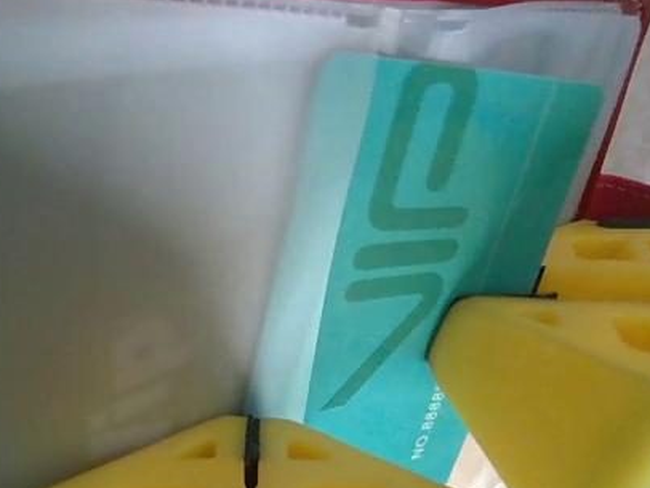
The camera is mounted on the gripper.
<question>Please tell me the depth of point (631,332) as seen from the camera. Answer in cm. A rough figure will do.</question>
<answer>10 cm</answer>
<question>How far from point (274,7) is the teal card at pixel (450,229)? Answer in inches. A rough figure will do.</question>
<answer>2 in</answer>
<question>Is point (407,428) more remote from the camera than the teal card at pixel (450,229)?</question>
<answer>yes</answer>
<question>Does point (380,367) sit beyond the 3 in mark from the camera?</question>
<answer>yes</answer>
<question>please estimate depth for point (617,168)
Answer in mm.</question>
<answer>163 mm</answer>
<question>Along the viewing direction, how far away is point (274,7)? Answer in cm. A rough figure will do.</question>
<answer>7 cm</answer>
